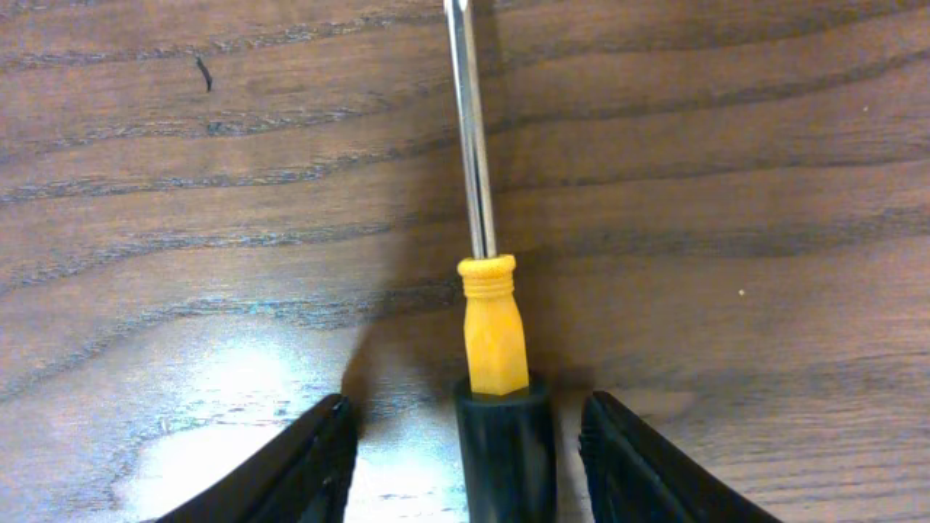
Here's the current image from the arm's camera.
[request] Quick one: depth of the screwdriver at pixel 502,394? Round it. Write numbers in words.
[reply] Eight centimetres.
